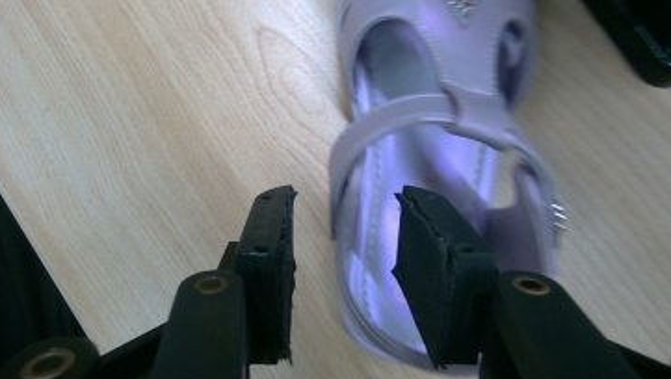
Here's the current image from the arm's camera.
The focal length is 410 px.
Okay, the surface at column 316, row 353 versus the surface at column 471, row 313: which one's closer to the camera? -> Pretty sure it's the surface at column 471, row 313.
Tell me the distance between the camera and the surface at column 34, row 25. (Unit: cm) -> About 17.6 cm.
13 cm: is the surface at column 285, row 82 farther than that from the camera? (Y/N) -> Y
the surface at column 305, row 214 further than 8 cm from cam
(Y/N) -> Y
